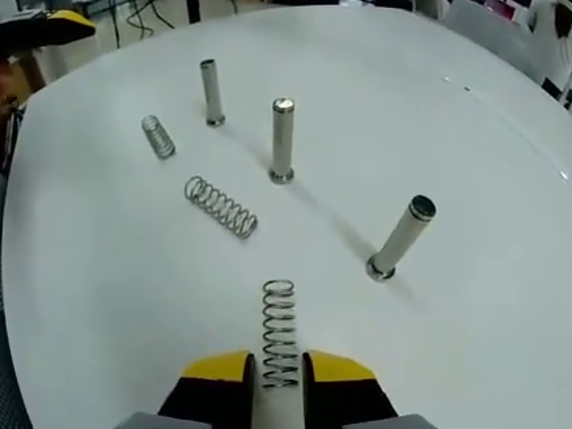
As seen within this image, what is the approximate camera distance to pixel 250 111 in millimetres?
236

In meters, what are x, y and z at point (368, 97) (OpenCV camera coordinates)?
(0.088, -0.124, 0.266)

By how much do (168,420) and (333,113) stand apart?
24.9 cm

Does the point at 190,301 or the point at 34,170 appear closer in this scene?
the point at 190,301

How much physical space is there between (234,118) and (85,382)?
22.5 cm

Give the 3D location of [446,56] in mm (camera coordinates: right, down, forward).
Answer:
(342, -336, 442)

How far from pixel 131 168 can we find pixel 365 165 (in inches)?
7.03

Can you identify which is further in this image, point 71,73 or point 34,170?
point 71,73

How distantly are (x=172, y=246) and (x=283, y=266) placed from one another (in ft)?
0.214

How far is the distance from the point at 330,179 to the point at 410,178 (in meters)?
0.064

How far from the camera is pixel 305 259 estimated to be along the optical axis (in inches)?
5.88

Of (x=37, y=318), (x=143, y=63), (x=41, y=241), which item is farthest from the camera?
(x=143, y=63)

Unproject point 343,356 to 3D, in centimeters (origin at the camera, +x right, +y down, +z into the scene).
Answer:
(2.8, 6.7, 11.8)

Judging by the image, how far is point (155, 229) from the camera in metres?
0.156

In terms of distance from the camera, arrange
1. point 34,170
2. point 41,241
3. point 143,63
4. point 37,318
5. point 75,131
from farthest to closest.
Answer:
point 143,63 > point 75,131 > point 34,170 > point 41,241 > point 37,318

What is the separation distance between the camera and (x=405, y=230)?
0.116m

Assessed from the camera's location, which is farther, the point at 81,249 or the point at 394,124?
the point at 394,124

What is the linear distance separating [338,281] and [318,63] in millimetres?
289

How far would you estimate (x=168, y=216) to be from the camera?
0.535 feet

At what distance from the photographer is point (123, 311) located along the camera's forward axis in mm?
124

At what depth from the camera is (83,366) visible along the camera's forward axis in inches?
3.97

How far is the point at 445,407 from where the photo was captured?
0.323ft

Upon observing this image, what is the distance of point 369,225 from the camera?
0.542ft
